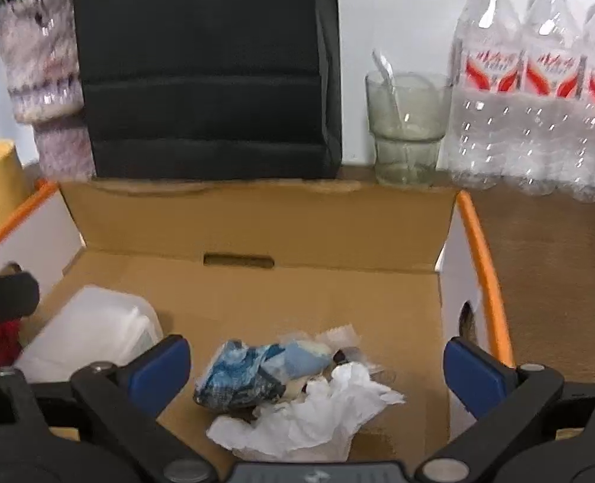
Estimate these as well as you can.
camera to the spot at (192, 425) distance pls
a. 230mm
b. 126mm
a.
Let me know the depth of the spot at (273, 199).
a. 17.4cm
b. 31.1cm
b.
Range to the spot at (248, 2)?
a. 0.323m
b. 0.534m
a.
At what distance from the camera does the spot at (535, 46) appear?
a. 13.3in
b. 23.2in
a.
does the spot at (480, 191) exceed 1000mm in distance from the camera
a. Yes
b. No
b.
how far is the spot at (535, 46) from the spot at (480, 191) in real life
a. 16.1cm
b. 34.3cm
a.
